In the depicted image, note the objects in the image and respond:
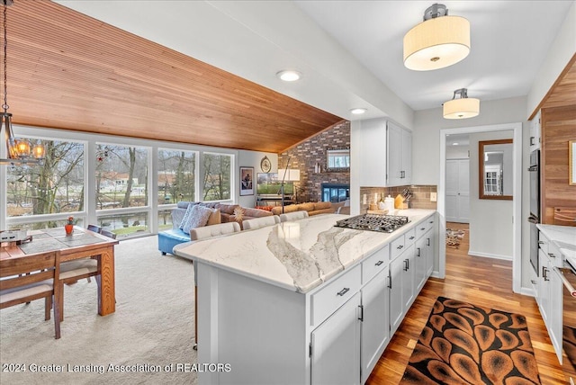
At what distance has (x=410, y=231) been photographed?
9.07 feet

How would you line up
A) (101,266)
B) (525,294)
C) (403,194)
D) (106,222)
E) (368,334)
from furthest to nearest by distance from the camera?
(106,222) → (403,194) → (525,294) → (101,266) → (368,334)

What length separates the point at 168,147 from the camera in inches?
281

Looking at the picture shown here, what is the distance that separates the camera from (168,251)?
16.1ft

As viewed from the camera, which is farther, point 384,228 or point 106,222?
point 106,222

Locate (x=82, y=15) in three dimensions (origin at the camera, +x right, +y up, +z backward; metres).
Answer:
(-2.17, 1.87, -2.88)

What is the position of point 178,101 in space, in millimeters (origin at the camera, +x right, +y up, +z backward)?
(-2079, 1737, -5180)

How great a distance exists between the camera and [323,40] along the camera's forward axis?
1.99m

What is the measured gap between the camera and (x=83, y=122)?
5.27 meters

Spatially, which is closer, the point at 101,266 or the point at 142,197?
the point at 101,266

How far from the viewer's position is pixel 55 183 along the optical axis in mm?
5480

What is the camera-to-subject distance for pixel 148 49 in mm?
3613

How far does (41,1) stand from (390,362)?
451 cm

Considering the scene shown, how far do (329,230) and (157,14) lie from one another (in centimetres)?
187

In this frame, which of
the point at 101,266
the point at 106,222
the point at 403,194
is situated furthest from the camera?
the point at 106,222

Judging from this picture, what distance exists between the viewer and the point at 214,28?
1.42 metres

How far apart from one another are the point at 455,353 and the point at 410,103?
3.08 m

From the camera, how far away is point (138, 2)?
1190 millimetres

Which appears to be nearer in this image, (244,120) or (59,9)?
(59,9)

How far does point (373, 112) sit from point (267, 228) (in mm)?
1873

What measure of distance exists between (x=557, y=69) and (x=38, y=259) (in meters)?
4.31

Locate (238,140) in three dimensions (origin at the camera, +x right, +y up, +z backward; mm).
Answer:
(-1491, 1545, -8133)

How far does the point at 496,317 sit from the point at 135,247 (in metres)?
5.98
